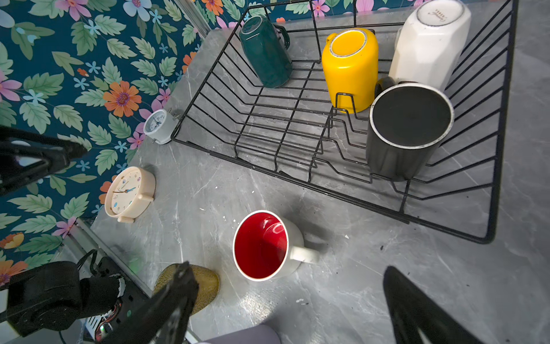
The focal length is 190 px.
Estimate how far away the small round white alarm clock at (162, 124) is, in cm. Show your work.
Actual span: about 7.7 cm
Edges: (152, 138), (170, 114)
Span in pixels = sqrt((170 - 152)^2 + (138 - 114)^2) = 30 px
Depth = focal length * actual span / span in pixels = 190 * 7.7 / 30 = 48.8 cm
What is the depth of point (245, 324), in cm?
30.4
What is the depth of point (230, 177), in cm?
42.4
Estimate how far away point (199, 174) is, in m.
0.46
